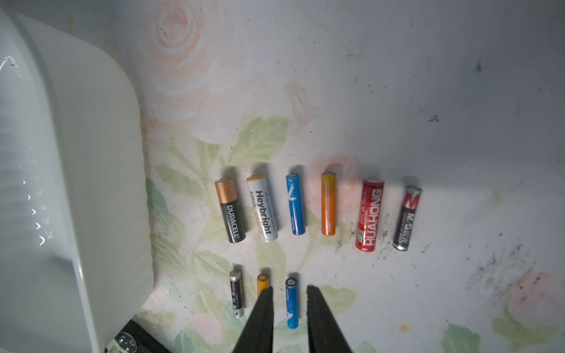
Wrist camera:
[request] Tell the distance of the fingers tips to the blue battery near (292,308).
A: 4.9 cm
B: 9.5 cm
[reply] B
